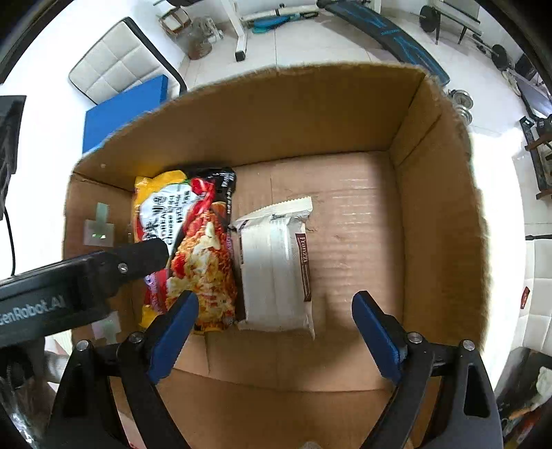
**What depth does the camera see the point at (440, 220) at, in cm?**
About 9.7 cm

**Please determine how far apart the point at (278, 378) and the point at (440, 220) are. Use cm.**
About 19.3 cm

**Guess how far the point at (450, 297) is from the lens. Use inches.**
About 3.4 in

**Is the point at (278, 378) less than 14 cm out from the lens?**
No

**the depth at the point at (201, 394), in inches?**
About 6.6 in

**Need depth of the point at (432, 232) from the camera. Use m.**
About 0.108 m

